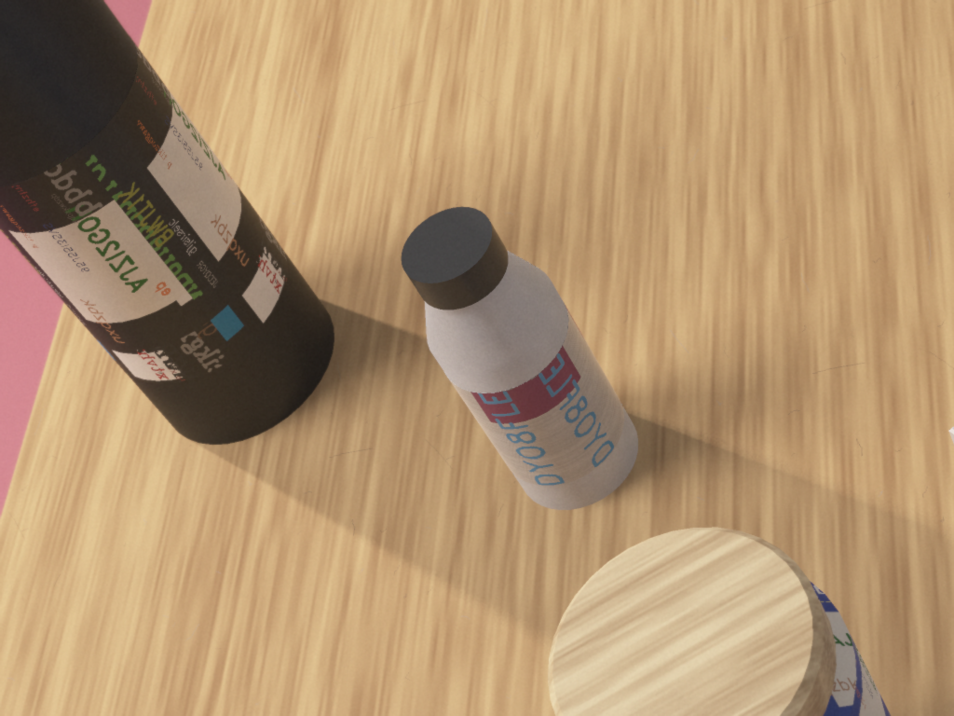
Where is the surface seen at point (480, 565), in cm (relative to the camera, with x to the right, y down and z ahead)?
(0.1, 7.0, 63.8)

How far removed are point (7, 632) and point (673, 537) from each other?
343mm

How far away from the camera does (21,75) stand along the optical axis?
0.589 metres

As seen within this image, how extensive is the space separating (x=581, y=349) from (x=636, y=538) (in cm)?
6.7

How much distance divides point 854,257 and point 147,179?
9.61 inches

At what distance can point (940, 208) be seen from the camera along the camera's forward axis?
65.4 cm

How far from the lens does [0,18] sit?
0.583 m

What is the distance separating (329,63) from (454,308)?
0.306 meters

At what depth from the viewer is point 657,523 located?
2.032 feet

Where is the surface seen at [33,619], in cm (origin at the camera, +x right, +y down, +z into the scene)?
(-16.6, 9.8, 70.6)

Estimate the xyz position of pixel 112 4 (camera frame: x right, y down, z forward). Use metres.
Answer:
(-0.487, -0.472, 2.519)

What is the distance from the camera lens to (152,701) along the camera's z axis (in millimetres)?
659

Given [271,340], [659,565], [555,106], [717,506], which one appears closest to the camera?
[659,565]

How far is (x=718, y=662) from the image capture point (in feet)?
1.401

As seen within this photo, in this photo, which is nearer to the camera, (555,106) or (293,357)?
(293,357)

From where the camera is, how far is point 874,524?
0.586m

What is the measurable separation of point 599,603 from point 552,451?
0.165 metres

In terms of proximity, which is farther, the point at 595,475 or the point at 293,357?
the point at 293,357

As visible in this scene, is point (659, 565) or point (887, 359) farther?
point (887, 359)

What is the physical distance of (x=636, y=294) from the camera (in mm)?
686

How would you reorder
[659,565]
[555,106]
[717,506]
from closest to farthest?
[659,565] → [717,506] → [555,106]

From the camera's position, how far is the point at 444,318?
57.6 cm

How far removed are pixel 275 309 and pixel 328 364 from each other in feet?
0.134
